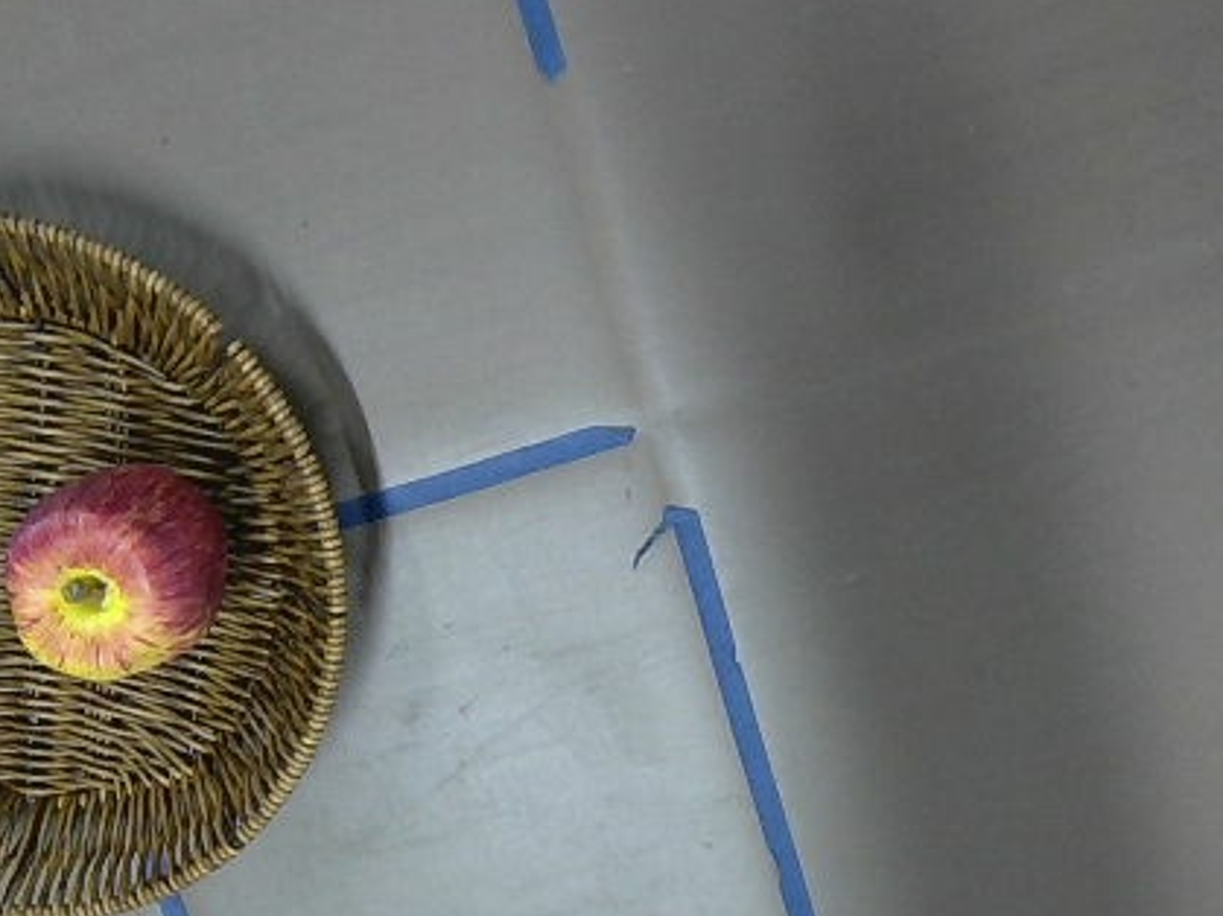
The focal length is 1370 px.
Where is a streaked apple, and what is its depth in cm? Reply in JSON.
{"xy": [118, 555], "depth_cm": 42.6}
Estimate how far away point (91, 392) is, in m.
0.481
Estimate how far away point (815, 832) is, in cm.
51.0
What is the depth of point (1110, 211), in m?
0.449
